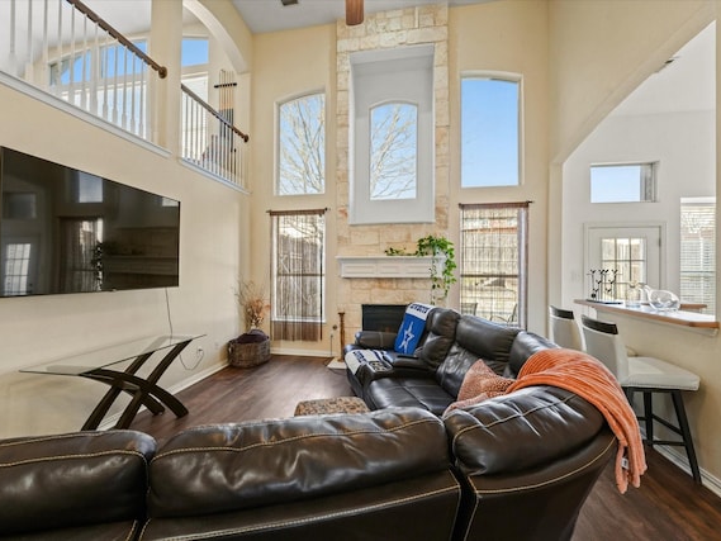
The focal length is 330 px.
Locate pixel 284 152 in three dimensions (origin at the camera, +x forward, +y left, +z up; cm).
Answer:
(549, 128, 196)

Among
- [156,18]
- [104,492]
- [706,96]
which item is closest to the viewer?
[104,492]

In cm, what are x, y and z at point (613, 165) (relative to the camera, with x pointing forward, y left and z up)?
(528, -384, 160)

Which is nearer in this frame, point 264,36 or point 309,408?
point 309,408

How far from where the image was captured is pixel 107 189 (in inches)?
97.8

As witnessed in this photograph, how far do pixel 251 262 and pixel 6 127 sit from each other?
3.42m

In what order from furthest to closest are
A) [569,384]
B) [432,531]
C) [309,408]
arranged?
[309,408] → [569,384] → [432,531]

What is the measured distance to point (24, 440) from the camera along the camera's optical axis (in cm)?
70

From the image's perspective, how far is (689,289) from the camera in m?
5.24

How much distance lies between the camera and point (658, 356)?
2.63 metres

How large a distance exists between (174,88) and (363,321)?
3.75 metres

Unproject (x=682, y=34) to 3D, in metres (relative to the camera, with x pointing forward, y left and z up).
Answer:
(2.37, -2.17, 1.60)

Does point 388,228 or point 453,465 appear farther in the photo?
point 388,228

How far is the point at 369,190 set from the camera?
532 cm

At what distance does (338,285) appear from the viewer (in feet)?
16.7

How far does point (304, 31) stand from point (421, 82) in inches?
80.6

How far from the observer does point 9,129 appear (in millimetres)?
2014

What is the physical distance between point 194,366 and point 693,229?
727cm

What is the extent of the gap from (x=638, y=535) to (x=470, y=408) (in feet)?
5.35

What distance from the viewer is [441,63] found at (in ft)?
16.2

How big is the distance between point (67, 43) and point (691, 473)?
9365 mm

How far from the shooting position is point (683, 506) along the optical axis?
6.41 feet

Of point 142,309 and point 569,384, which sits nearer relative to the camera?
point 569,384
